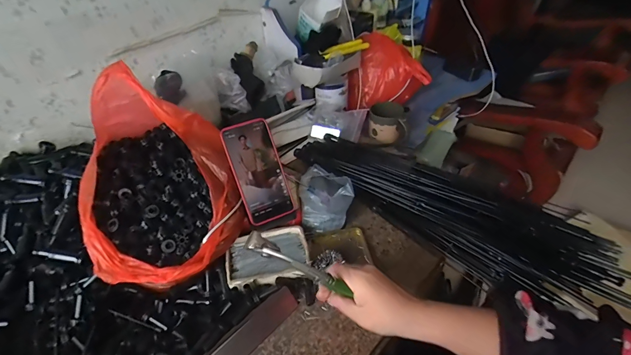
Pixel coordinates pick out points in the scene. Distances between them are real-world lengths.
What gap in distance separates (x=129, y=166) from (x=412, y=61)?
73.5 centimetres

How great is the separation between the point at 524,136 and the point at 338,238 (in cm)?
115.6

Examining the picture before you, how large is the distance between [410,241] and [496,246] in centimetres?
12.9

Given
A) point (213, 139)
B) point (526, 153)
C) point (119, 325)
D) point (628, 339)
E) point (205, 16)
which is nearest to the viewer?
point (628, 339)

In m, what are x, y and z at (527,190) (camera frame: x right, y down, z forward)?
(0.937, 0.059, 1.354)

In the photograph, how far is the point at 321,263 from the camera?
1.620 feet

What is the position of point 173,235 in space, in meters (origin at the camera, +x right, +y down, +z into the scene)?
(-0.208, 0.085, 0.449)

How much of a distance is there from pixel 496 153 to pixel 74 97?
156.0cm

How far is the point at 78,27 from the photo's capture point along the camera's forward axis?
0.558 metres

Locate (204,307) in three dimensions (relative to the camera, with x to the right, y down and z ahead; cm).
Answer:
(-16.4, 19.2, 45.3)

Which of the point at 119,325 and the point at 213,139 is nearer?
the point at 119,325

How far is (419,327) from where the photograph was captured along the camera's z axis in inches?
13.09

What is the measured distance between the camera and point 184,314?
17.12 inches

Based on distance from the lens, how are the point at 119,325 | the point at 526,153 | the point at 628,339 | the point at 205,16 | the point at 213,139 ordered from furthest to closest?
the point at 526,153
the point at 205,16
the point at 213,139
the point at 119,325
the point at 628,339

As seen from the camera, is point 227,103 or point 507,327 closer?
point 507,327

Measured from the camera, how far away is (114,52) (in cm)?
60.9

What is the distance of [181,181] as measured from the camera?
482mm

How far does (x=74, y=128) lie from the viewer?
0.615m

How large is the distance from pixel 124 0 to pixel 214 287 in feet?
1.850

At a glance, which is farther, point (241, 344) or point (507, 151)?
point (507, 151)

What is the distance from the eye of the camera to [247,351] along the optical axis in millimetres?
418

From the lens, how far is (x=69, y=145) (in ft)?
2.024

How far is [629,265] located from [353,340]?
1.345m
